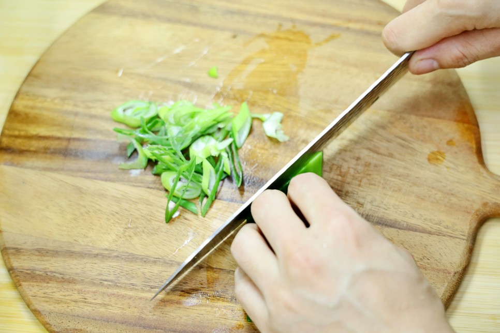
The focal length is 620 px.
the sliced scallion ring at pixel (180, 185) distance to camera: 36 centimeters.
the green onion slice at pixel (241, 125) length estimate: 3 centimeters.
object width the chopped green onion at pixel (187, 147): 10 centimeters.
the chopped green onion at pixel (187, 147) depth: 38 centimeters.
